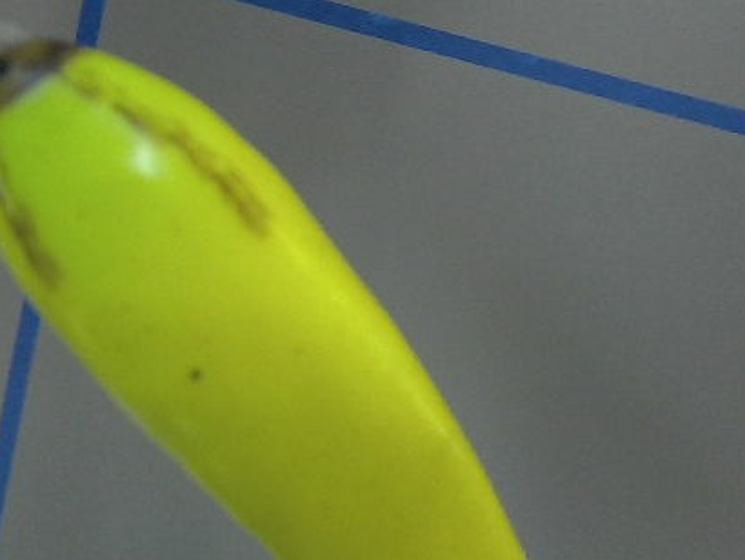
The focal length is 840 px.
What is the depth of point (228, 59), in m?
0.371
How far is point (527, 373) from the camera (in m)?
0.379
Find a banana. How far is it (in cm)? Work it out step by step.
Location: (169, 255)
Opposite edges: (162, 445), (358, 277)
Span in the image = √((358 - 162)² + (445 - 277)²) = 258 px
Real span ≈ 3.5 cm
Distance from the camera = focal length × real span / span in the image = 840 × 3.5 / 258 = 11.4 cm
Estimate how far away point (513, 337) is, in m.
0.377
